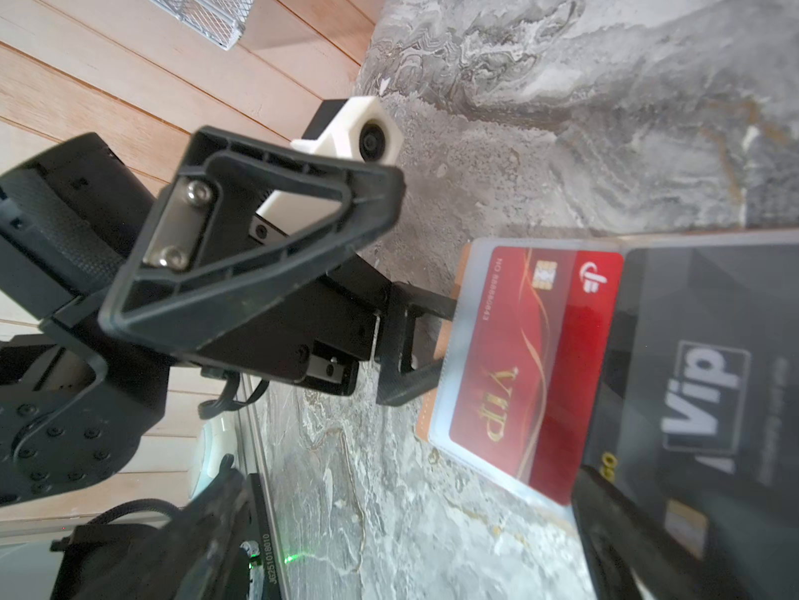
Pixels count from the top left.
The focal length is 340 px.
> Which way, right or left, would the red card seen at (545, 313) travel in the picture if someone kicked it straight away from the black Vip credit card seen at (731, 421)?
left
> Would the red card seen at (545, 313) be in the half of this photo touching the neighbouring image if the neighbour went on the right?
yes
> Which direction should the red card seen at (545, 313) be pushed, toward the camera or away from the camera, so it ends up the same distance from the lens as the black Vip credit card seen at (731, 421)?
toward the camera
> The black Vip credit card seen at (731, 421) would linger in the frame longest under a pan in which direction, right or left?
right
> If objects in the photo were listed from top to bottom, which of the black Vip credit card seen at (731, 421) or the red card seen at (545, 313) would come later?
the black Vip credit card
> If y increases upward from the bottom of the image, is the y of the black Vip credit card seen at (731, 421) minus the y of the red card seen at (545, 313) positive or negative?
negative
